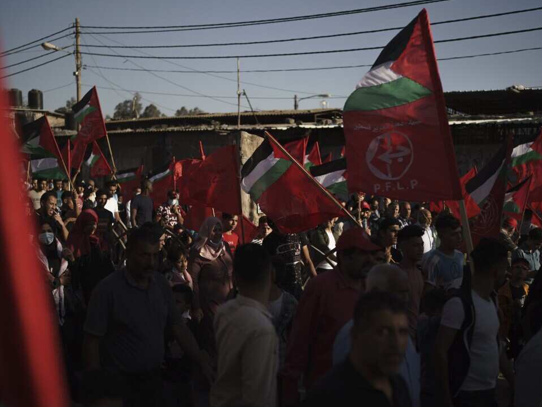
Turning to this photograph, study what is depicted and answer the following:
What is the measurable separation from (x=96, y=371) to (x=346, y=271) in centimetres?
193

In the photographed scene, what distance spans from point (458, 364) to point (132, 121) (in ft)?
110

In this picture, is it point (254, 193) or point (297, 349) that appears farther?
point (254, 193)

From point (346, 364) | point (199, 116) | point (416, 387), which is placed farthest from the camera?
point (199, 116)

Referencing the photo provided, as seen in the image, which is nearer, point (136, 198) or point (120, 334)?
point (120, 334)

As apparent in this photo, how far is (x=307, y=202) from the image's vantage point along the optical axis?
7632 millimetres

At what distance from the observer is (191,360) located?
4886mm

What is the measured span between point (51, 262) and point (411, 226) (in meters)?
4.08

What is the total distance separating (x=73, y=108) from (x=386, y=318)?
13.0m

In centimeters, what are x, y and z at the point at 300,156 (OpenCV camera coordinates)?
(55, -88, 1244)

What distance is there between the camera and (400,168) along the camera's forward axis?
5515 millimetres

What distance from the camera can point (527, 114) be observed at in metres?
21.8

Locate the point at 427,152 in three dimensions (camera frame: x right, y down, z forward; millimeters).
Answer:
(1286, -414, 5438)

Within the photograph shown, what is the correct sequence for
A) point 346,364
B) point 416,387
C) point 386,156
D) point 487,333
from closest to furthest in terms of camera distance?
point 346,364
point 416,387
point 487,333
point 386,156

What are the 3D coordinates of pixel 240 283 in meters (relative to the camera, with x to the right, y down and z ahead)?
(-0.17, 0.44, 3.72)

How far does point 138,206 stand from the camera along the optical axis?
12394 mm

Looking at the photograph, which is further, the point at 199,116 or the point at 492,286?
the point at 199,116

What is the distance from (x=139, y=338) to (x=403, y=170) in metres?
2.53

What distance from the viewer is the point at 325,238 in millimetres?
9427

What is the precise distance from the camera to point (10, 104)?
0.78 metres

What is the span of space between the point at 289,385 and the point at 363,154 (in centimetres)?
223

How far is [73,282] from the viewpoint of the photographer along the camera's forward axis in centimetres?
714

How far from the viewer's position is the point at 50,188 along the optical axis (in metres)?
18.3
